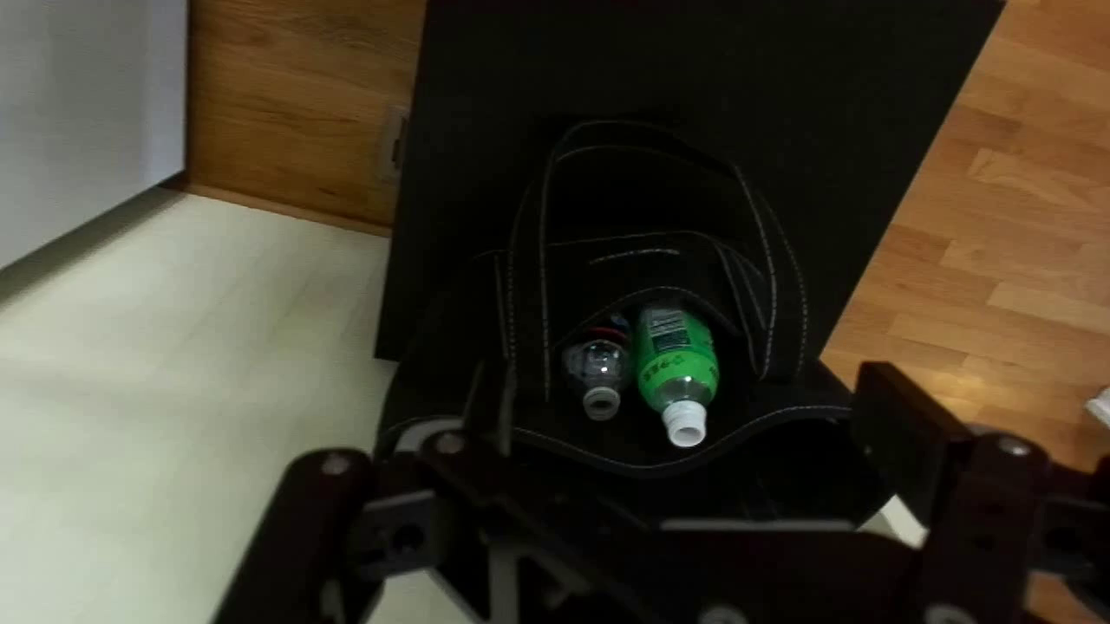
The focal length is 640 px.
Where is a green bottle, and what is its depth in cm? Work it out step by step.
Pixel: (678, 363)
Endpoints: (636, 376), (719, 376)
Span in pixels = 719 - 636 = 83 px
Physical span ≈ 6.4 cm
Distance = focal length * physical span / span in pixels = 640 * 6.4 / 83 = 49.3 cm
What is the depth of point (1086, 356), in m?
1.34
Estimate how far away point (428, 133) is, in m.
0.66
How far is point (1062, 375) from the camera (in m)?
1.36
